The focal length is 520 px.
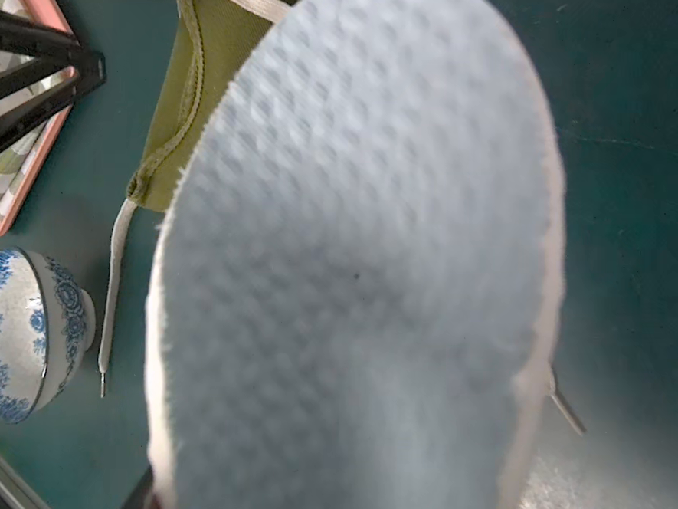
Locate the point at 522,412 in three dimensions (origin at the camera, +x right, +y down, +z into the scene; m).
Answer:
(0.022, 0.017, 0.070)

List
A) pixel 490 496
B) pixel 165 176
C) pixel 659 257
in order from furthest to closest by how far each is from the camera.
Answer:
pixel 165 176
pixel 659 257
pixel 490 496

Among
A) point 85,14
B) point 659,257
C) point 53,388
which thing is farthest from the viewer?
point 85,14

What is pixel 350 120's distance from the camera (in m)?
0.076

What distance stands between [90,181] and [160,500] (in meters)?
0.383

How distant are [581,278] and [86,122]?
1.229ft

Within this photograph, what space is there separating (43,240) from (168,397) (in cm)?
44.1

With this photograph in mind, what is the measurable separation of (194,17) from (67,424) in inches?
13.16

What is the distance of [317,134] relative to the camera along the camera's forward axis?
0.077 m

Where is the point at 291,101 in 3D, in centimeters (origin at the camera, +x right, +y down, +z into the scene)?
(-0.7, -2.2, 7.8)

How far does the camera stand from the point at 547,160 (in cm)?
6.9

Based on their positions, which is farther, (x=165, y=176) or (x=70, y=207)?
(x=70, y=207)

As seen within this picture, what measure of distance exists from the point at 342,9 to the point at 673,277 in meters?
0.185

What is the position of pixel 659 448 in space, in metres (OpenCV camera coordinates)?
(0.116, 0.064, 0.215)

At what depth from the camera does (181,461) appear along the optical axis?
0.076 metres

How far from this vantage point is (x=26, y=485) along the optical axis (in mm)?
460

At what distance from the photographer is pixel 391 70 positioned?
0.074 m

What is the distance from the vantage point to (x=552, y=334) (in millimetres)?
70

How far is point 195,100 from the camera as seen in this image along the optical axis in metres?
0.256

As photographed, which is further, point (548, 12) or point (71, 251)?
point (71, 251)

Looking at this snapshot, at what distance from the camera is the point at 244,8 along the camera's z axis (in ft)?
0.785

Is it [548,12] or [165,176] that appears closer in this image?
[548,12]

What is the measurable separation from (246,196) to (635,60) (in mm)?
196
